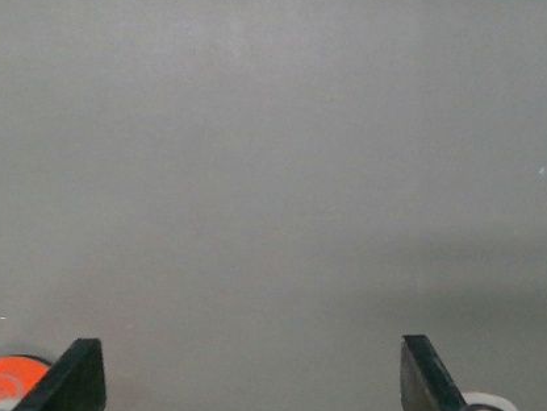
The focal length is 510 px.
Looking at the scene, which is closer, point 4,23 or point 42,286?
point 4,23

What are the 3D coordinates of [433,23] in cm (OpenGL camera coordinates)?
(17.9, 20.5, -55.6)

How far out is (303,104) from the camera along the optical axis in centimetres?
59.7

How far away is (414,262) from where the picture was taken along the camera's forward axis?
0.614m

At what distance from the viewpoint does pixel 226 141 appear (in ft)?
2.034

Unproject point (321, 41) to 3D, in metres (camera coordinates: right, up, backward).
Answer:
(0.056, 0.190, -0.579)

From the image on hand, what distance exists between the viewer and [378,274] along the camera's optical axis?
2.046 feet

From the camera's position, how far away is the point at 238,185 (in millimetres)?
629

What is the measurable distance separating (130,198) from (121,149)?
0.063 metres

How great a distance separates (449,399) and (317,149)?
0.498 m

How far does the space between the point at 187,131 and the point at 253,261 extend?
0.594 ft

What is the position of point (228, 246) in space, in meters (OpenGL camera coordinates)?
(-0.057, -0.051, -0.647)

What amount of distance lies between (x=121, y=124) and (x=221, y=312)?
0.270m

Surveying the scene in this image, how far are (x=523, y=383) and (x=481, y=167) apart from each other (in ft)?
0.893

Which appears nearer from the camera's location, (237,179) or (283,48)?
(283,48)

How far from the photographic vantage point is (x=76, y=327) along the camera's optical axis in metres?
0.704

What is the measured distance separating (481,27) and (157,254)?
18.75 inches

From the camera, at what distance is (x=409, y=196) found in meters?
0.599

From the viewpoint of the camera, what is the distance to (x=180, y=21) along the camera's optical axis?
1.967 feet

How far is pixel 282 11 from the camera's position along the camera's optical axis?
1.899 feet

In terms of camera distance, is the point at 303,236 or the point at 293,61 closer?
the point at 293,61

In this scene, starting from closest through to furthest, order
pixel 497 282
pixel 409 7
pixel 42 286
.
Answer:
pixel 409 7, pixel 497 282, pixel 42 286

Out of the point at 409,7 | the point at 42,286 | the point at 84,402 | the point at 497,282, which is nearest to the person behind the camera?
the point at 84,402
